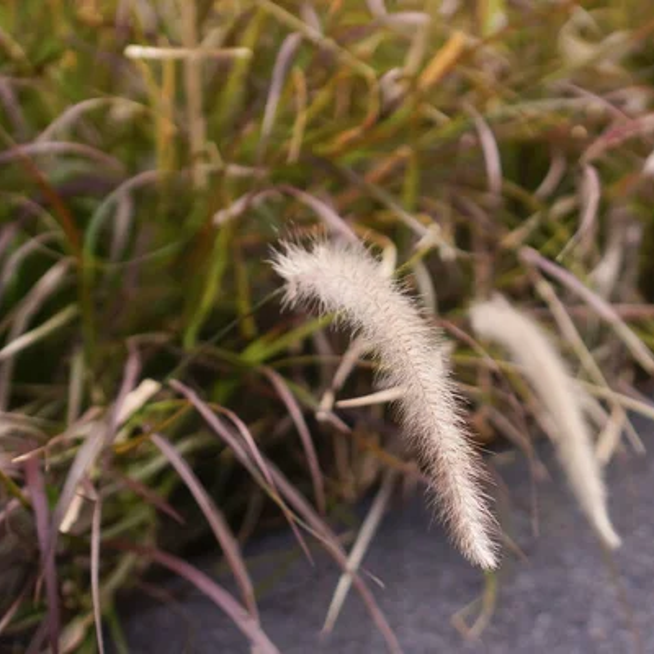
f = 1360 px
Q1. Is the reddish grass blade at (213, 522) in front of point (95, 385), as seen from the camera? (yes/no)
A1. yes

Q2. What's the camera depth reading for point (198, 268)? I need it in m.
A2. 0.543 metres

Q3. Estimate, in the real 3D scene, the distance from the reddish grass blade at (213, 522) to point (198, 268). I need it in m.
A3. 0.133 metres

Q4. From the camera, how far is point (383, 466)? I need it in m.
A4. 0.570 metres

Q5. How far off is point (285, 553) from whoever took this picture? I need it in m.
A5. 0.533 metres

